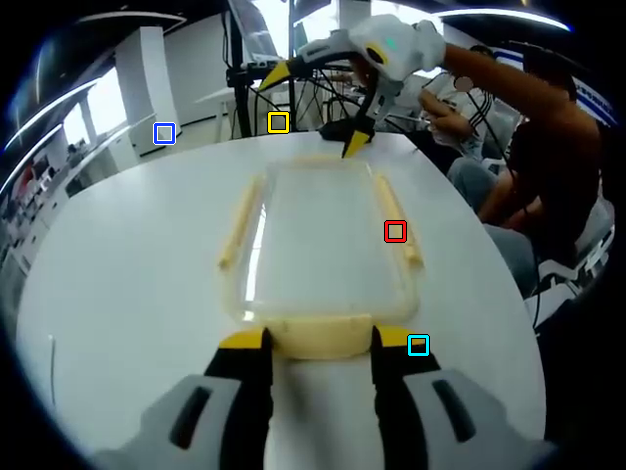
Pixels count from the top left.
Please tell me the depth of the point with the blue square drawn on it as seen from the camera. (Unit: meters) 2.313 metres
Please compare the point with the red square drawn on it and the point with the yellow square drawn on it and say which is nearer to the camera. the point with the red square drawn on it
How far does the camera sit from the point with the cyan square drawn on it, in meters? 0.079 metres
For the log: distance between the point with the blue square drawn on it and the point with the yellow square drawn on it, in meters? 1.915 metres
